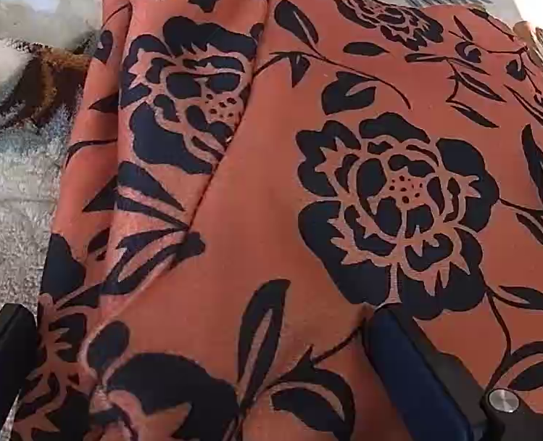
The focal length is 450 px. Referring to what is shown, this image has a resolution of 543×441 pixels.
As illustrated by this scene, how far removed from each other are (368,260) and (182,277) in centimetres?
5.1

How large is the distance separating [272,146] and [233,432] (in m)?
0.073

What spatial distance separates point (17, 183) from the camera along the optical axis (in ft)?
0.457

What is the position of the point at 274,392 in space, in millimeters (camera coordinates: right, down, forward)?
(2, 36, 89)

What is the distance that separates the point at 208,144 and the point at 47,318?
0.059 metres

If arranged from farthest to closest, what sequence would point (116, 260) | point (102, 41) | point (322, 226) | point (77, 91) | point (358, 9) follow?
point (358, 9), point (77, 91), point (102, 41), point (322, 226), point (116, 260)

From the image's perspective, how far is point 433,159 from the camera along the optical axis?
14.2cm

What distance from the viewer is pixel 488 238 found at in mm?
136

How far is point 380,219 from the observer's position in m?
0.124

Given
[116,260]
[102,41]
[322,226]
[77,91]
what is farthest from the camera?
[77,91]

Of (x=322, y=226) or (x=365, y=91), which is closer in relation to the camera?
(x=322, y=226)

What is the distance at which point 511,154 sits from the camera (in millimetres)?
158

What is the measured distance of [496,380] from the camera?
0.109 metres

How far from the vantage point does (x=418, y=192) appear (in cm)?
13.4

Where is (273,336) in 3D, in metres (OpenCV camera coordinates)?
(0.001, 0.025, 0.093)

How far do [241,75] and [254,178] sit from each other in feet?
0.120

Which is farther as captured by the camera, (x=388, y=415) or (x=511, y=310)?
(x=511, y=310)

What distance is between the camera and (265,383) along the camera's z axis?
8.9 centimetres

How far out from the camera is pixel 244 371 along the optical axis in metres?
0.087

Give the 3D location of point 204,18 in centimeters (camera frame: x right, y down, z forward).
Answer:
(-2.0, -6.6, 13.3)

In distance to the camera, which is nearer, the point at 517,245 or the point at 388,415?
the point at 388,415

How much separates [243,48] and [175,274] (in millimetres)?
79

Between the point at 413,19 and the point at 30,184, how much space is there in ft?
0.662
